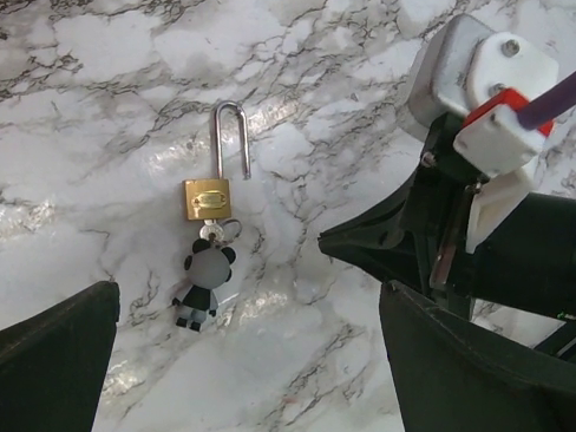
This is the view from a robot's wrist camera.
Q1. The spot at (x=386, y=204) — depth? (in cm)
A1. 26.1 cm

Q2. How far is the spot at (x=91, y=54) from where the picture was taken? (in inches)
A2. 11.0 in

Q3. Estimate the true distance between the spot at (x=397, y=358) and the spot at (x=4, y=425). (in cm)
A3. 9.7 cm

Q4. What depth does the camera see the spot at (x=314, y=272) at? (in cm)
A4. 34.0 cm

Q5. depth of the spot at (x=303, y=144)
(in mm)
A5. 341 mm

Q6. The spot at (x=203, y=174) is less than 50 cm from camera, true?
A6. yep

